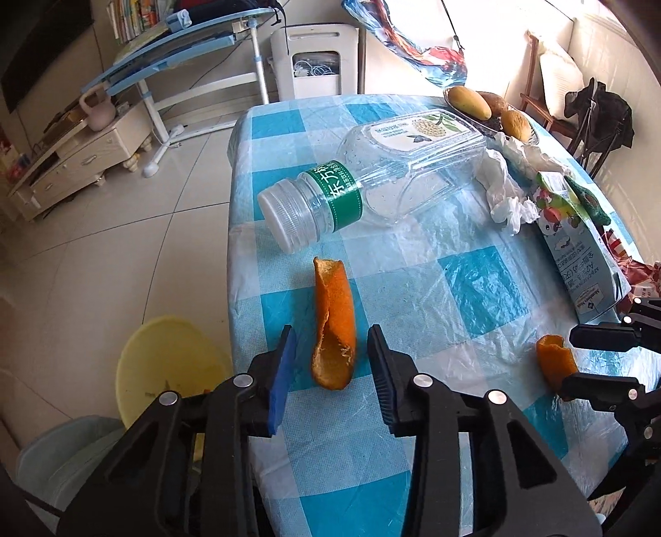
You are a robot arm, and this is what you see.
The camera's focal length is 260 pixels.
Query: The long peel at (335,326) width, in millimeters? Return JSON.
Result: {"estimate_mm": 18}
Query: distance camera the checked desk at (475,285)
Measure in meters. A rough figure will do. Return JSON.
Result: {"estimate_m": 0.14}
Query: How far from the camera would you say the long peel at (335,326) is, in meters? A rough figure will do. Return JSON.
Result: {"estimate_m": 0.11}
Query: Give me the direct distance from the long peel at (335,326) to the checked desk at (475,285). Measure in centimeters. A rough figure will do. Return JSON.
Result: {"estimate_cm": 10}
